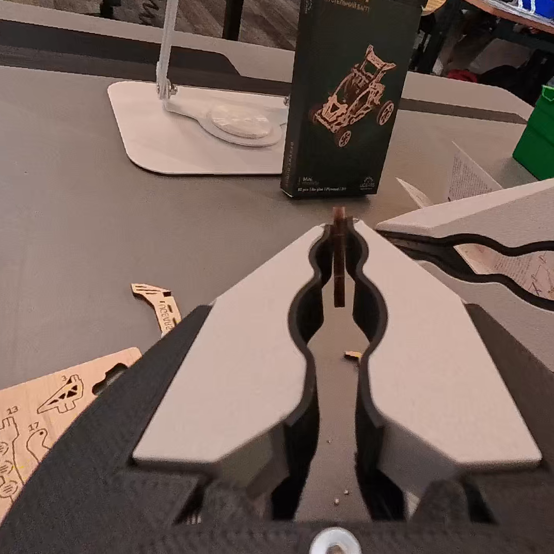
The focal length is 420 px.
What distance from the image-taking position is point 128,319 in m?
0.248

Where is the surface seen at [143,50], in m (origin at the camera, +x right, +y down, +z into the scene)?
(-0.156, -0.275, 0.529)

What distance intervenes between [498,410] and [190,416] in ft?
0.171

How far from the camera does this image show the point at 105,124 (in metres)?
0.391

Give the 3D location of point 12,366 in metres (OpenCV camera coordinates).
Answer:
(-0.121, 0.042, 0.218)

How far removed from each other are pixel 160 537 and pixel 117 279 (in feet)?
0.751

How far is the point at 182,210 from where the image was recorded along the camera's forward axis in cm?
32.7

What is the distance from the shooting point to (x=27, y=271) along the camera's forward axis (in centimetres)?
25.9

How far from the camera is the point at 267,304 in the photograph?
9.7 centimetres

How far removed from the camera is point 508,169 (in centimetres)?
54.3

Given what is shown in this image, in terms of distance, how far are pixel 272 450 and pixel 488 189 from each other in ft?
1.049

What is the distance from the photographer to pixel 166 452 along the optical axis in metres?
0.069

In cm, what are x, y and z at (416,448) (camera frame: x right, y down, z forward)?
(2.2, 2.7, 6.4)

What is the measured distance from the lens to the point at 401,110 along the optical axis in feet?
1.987

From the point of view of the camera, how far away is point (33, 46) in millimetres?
467
